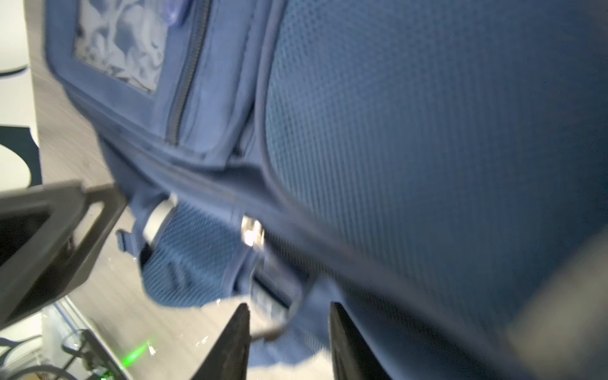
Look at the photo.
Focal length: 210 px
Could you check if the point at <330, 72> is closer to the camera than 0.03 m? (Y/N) N
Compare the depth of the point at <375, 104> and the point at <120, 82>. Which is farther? It's the point at <120, 82>.
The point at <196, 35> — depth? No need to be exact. It's 0.09 m away.
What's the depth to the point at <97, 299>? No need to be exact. Depth: 0.36 m.
